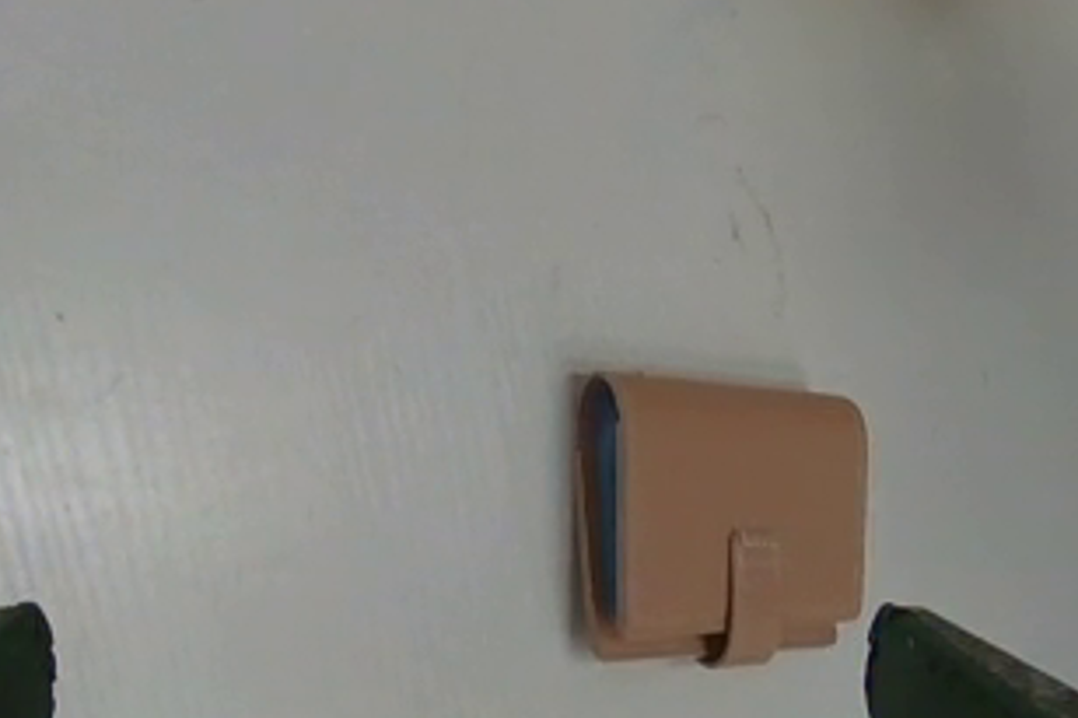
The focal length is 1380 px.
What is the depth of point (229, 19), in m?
0.313
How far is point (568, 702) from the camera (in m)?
0.374
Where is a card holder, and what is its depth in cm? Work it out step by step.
Location: (722, 492)
Edge pixels: (715, 663), (723, 387)
Size in the image = √((723 − 715)² + (663 − 387)²) = 276 px
Physical size ≈ 7.8 cm
Distance = focal length × physical size / size in the image = 1380 × 7.8 / 276 = 39.0 cm
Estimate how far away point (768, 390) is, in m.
0.410
